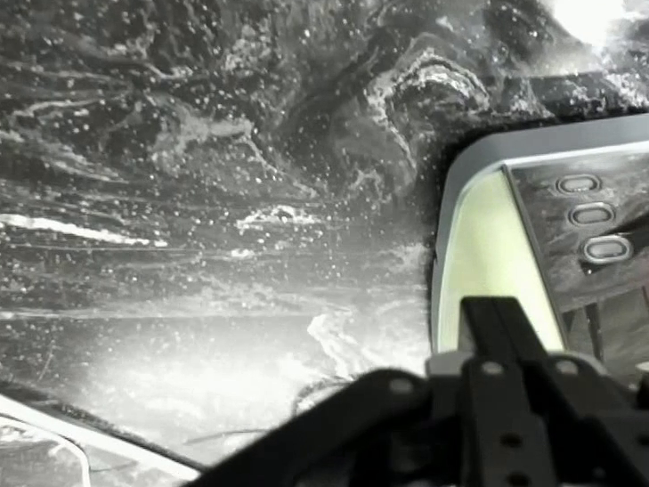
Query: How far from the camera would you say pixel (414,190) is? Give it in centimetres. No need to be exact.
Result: 31 cm
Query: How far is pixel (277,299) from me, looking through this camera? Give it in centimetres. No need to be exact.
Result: 37 cm
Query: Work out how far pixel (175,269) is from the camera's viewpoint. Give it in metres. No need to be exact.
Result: 0.35 m
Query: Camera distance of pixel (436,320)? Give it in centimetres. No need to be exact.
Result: 36 cm
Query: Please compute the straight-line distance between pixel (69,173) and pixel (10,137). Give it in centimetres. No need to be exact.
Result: 3 cm
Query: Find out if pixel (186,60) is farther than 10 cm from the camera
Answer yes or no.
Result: yes
